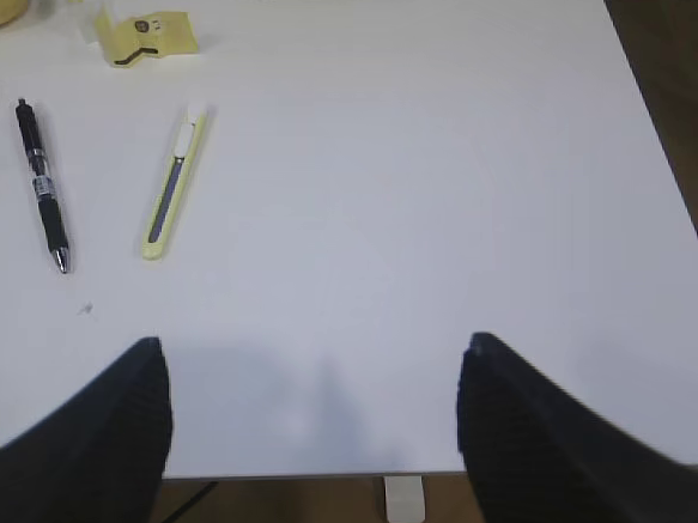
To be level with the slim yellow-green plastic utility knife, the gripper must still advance 28.8 cm.
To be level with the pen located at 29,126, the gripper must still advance 30.8 cm.
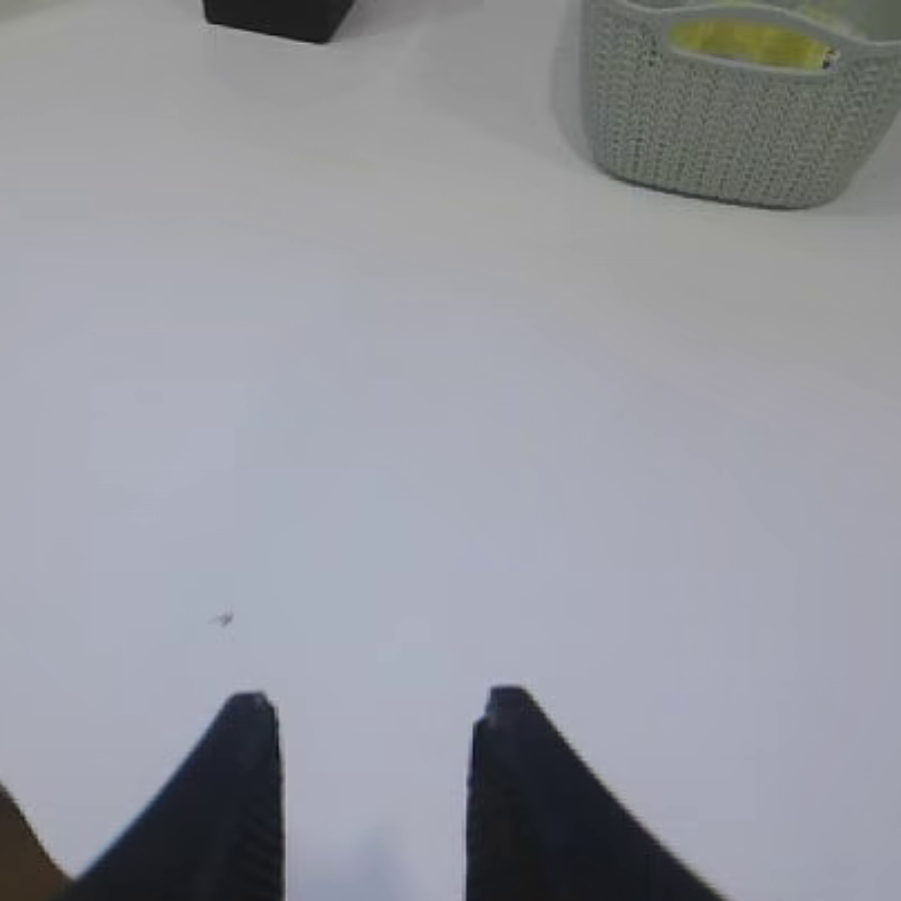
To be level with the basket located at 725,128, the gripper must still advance 39.5 cm.
